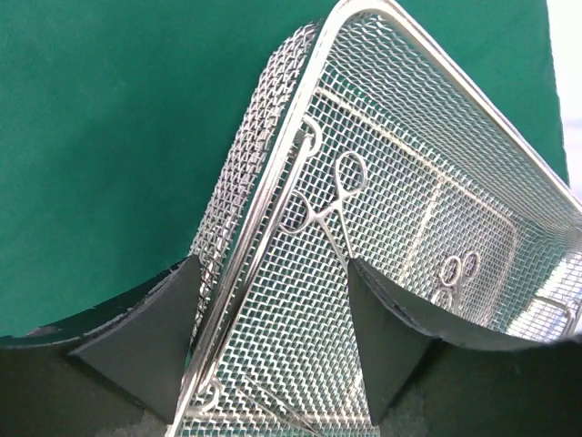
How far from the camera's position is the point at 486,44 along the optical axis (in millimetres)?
272

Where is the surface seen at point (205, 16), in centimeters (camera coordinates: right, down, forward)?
(-3.9, -9.7, 16.6)

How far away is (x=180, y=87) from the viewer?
6.61 inches

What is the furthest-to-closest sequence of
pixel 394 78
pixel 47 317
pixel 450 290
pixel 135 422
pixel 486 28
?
1. pixel 450 290
2. pixel 486 28
3. pixel 394 78
4. pixel 47 317
5. pixel 135 422

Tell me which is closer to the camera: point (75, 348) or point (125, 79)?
point (75, 348)

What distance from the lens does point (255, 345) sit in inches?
8.77

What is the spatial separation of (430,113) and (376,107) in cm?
3.5

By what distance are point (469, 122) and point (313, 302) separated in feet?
0.475

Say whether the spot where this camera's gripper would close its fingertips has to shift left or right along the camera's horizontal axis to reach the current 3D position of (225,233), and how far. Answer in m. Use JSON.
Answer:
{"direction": "left", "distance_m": 0.021}

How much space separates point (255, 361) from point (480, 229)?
23.1 cm

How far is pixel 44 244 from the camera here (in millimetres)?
154

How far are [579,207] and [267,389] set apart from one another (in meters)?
0.266

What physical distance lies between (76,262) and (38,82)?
0.254 ft

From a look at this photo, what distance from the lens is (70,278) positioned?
0.533ft

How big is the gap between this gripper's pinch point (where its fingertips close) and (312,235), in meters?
0.079

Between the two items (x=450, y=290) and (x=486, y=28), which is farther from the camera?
(x=450, y=290)

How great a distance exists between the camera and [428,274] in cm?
29.6

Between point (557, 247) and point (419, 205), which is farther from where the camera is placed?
point (557, 247)

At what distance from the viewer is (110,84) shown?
15.3 centimetres

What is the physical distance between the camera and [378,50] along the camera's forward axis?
16.6 cm

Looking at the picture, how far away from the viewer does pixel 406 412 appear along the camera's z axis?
7.8 cm

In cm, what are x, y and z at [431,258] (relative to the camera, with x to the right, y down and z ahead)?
(11.7, 2.9, 29.3)

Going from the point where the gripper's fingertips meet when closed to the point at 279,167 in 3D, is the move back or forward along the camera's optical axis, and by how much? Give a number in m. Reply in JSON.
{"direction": "back", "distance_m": 0.022}

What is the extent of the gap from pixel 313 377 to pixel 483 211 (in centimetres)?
20.6

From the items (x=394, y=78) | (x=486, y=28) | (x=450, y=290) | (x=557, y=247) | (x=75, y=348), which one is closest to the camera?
(x=75, y=348)

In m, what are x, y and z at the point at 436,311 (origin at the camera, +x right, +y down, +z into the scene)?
(0.037, 0.022, 0.089)

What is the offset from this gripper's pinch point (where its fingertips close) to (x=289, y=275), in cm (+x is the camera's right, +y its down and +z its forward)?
(0.5, 1.6, 7.6)
